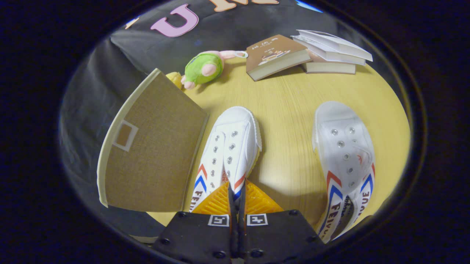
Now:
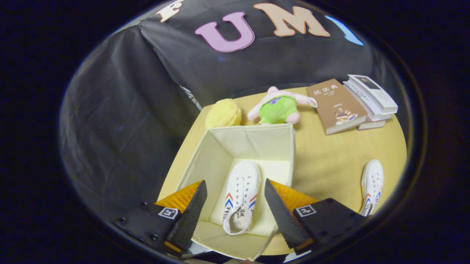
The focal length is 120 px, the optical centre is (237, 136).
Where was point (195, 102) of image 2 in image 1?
hidden
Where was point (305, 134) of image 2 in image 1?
[229, 86]
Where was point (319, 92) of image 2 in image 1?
[257, 47]
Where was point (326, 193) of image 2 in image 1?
hidden
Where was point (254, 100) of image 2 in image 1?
hidden
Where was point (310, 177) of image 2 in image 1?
hidden
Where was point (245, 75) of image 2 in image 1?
[195, 51]
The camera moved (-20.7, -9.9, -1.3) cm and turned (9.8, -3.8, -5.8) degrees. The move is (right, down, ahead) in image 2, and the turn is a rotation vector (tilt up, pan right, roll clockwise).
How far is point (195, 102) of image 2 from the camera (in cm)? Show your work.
Same point in image 1: hidden, so can't triangulate
Depth by eye ≈ 87.4 cm
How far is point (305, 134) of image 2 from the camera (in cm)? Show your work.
Same point in image 1: (229, 86)
Lens distortion: too large to triangulate
Depth by eye ≈ 34.8 cm
